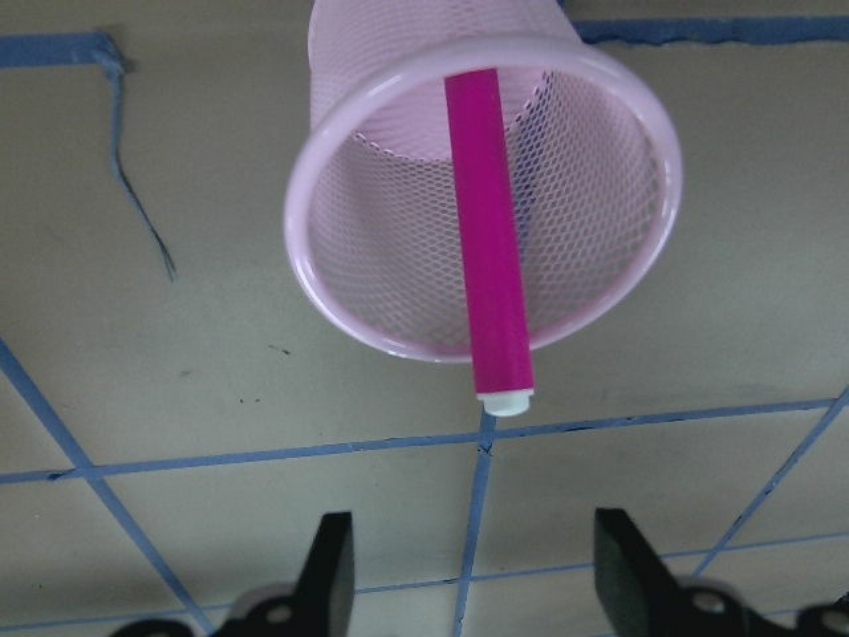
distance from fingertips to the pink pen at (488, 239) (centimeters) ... 8
